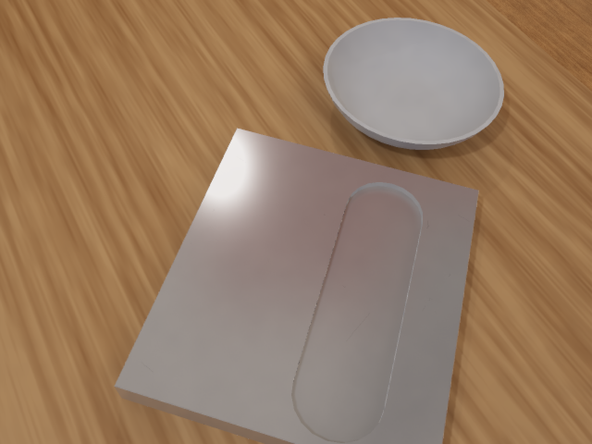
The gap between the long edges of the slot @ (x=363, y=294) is 5 cm.
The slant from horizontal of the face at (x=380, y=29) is 66 deg.
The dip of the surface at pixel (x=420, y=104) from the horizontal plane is 0 deg.
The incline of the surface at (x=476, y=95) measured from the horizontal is 46 deg.
